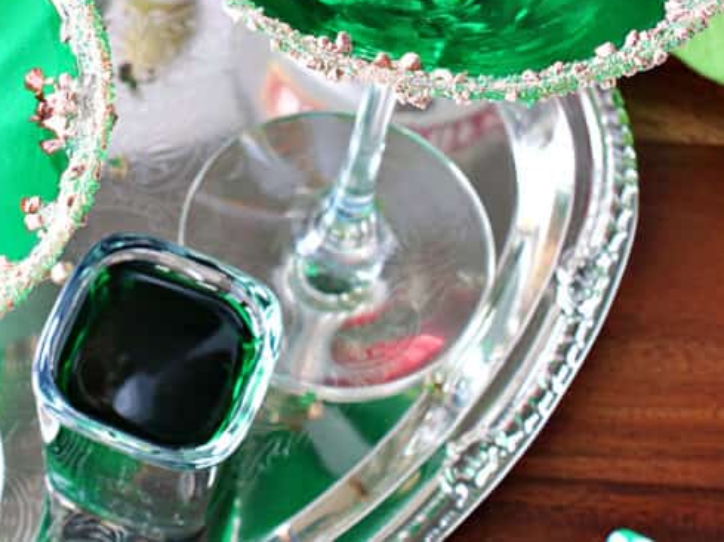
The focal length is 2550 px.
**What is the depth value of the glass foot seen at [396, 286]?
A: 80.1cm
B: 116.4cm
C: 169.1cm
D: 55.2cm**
D

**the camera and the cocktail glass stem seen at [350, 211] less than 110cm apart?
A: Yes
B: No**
A

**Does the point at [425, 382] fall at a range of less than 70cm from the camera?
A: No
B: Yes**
B

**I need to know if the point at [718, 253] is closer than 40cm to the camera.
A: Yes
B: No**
B

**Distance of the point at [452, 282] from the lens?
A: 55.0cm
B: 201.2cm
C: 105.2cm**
A

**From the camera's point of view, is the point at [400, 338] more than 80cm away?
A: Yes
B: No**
B

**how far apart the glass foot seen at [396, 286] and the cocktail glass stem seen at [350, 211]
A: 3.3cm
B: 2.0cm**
B

